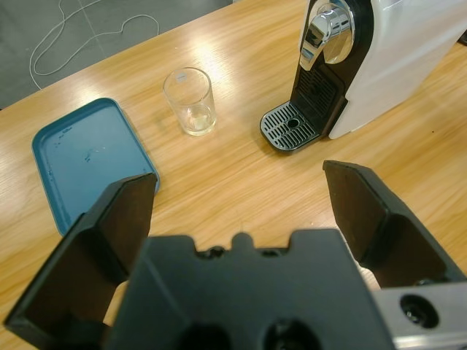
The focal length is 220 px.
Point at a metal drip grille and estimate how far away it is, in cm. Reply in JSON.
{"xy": [286, 129], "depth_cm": 35.6}
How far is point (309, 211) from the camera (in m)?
0.331
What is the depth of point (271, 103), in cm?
40.4
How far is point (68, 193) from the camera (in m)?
0.359
